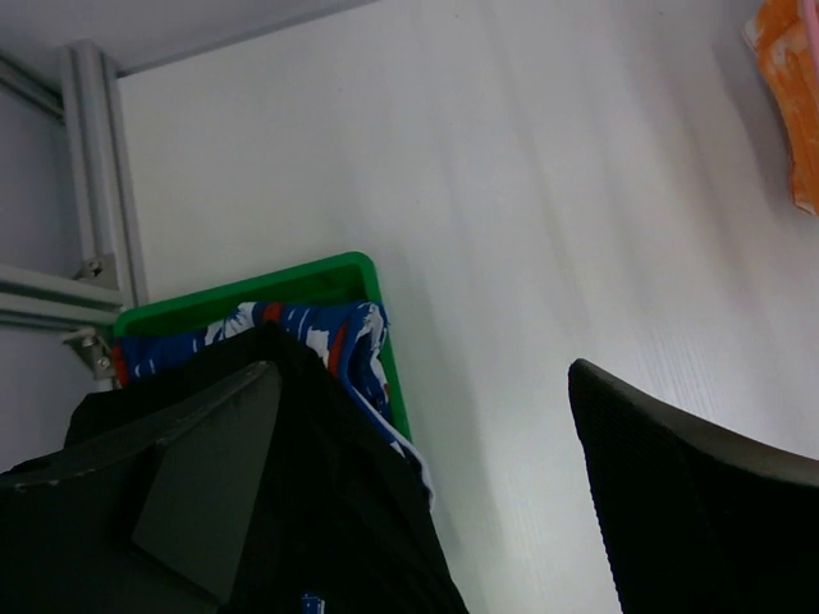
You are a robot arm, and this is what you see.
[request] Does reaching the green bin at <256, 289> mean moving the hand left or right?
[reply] Left.
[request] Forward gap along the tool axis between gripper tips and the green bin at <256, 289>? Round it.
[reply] About 8in.
